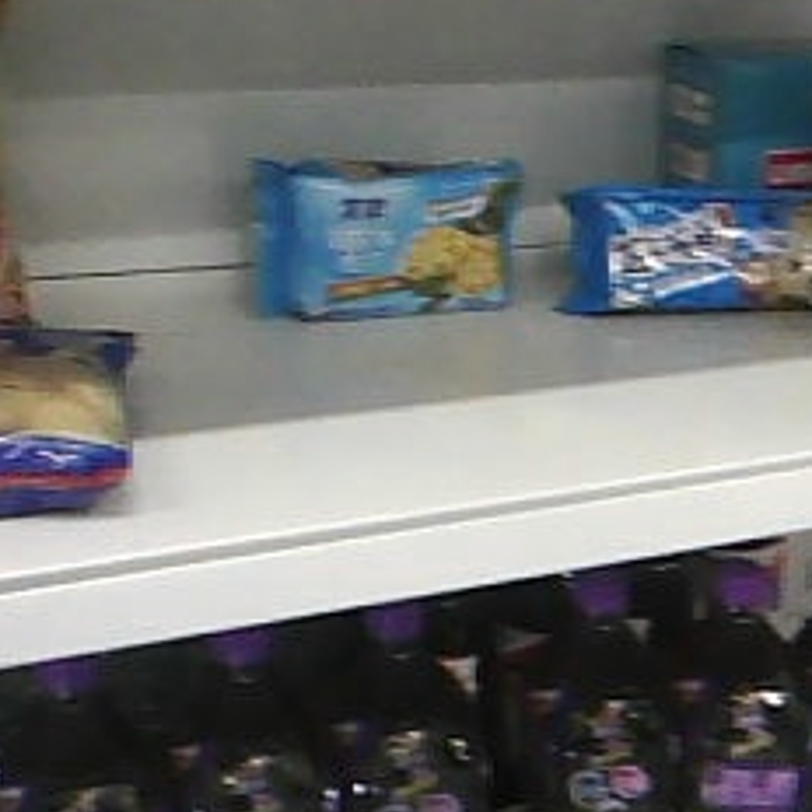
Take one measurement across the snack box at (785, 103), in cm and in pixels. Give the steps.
Real size ~ 9.3 cm
Endpoints: (785, 40), (785, 187)
Apparent size = 187 - 40 = 147 px
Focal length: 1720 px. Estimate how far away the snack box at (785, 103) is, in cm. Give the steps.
Depth = focal length * real size / apparent size = 1720 * 9.3 / 147 = 108.8 cm
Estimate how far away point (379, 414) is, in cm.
86.0
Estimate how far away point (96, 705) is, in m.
0.887
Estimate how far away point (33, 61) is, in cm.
95.2
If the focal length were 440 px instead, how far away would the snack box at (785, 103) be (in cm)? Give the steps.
Depth = focal length * real size / apparent size = 440 * 9.3 / 147 = 27.8 cm
